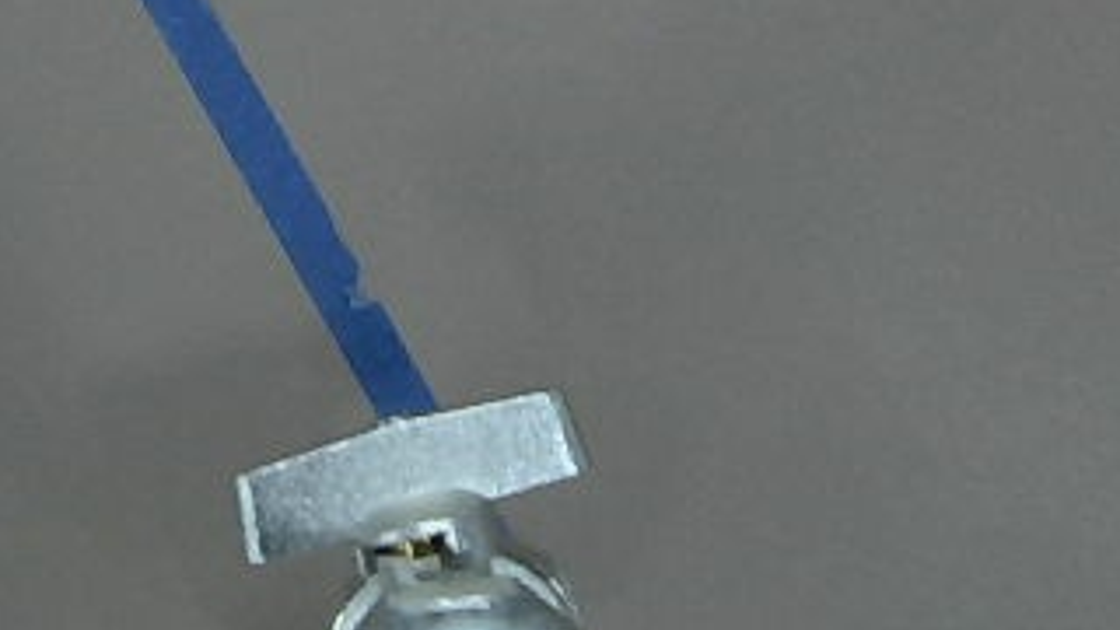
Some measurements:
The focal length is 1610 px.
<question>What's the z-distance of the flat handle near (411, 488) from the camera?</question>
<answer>229 mm</answer>
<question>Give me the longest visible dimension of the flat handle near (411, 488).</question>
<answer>49 mm</answer>
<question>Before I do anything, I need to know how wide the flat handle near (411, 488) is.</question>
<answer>13 mm</answer>
